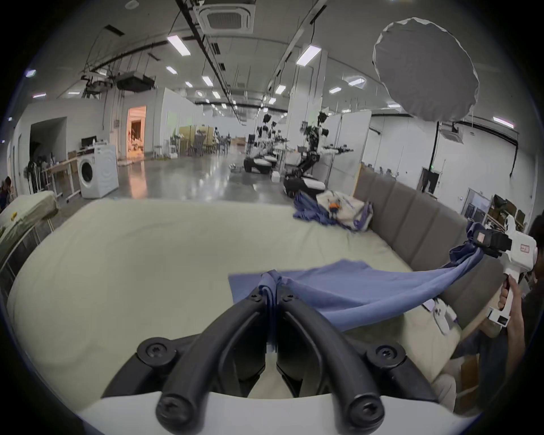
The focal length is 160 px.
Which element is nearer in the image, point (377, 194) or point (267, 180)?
point (377, 194)

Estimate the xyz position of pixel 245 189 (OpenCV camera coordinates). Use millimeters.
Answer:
(-472, -509, 2785)

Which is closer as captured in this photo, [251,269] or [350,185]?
[251,269]

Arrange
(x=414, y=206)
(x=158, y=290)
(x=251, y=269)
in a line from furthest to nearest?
(x=414, y=206) → (x=251, y=269) → (x=158, y=290)

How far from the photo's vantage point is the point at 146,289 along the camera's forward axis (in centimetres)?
32.8

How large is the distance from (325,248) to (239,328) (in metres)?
0.651

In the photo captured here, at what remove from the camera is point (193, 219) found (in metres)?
0.708

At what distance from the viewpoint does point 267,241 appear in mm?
656

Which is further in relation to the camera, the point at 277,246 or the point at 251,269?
the point at 277,246

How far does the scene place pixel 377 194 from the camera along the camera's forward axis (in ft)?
2.810

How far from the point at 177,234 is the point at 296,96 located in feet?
21.109

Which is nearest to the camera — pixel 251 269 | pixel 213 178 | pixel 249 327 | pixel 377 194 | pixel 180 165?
pixel 249 327

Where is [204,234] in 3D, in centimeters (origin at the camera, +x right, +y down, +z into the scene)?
(-28.1, 6.6, 62.4)

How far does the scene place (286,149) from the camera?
3.576 metres

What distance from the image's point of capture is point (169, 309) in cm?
30.5

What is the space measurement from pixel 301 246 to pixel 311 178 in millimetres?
2355

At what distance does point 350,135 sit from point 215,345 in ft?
11.020

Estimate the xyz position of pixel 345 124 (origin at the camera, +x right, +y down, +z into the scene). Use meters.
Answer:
(1.488, -1.909, 2.680)

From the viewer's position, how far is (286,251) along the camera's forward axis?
2.000ft

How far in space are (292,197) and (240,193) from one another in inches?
33.76

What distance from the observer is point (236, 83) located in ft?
18.319

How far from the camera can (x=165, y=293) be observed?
13.50 inches

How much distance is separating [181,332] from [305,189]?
2508 mm
